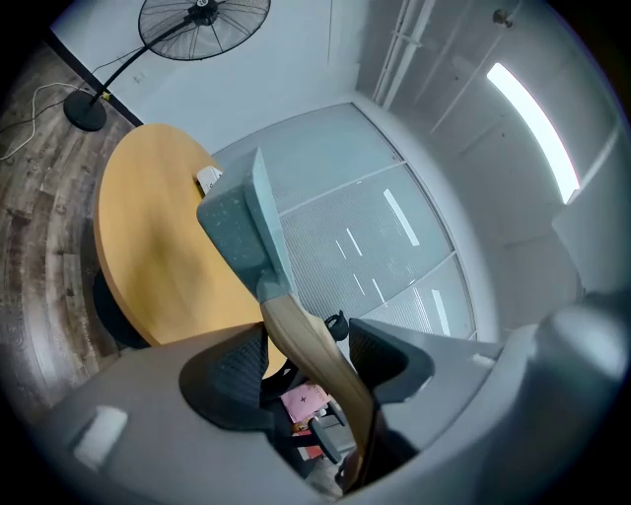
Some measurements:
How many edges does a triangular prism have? Nine edges
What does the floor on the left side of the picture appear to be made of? Wood or wood-look planks
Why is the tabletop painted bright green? It isn't green; it's yellowish-tan
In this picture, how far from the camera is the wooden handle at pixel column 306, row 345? 0.072 m.
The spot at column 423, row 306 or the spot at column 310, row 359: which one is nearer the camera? The spot at column 310, row 359.
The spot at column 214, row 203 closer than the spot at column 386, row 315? Yes.
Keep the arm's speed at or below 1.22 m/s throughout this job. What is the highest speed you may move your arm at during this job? The arm may move at up to 1.22 m/s.
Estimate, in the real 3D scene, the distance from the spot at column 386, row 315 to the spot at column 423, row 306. 0.407 m.
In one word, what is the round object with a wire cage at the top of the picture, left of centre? Fan
